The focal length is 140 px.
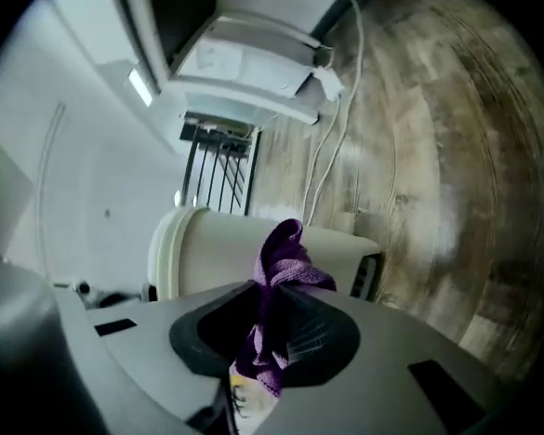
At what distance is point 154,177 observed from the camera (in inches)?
139.12

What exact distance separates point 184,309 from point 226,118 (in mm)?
2575

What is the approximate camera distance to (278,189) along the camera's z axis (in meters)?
0.948

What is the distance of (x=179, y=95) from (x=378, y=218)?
18.320ft

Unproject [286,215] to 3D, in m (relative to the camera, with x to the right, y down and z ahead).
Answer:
(0.082, -0.012, 0.767)

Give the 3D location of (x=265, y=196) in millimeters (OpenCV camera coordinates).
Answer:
(-57, -187, 1241)

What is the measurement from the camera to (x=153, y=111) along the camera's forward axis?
8.718ft

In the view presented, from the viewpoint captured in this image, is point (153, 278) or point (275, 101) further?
point (275, 101)

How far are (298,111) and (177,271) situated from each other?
2.262 ft

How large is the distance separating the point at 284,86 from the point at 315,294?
47.03 inches

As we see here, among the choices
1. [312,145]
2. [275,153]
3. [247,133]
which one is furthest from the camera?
[247,133]

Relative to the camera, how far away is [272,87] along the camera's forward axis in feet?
2.608

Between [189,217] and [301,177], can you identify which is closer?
[189,217]

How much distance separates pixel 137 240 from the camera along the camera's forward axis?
11.324 ft

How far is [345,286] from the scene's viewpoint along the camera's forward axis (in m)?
0.210

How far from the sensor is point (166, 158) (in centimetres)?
348.8

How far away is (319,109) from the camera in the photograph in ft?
1.815

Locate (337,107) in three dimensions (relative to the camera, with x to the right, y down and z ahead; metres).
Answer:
(0.259, -0.428, 0.437)

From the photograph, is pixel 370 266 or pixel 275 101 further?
pixel 275 101

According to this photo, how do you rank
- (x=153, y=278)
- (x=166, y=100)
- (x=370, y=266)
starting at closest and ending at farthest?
1. (x=153, y=278)
2. (x=370, y=266)
3. (x=166, y=100)

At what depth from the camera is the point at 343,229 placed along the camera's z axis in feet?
1.256

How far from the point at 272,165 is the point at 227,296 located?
117.7 centimetres

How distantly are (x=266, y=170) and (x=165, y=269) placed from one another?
1351 millimetres
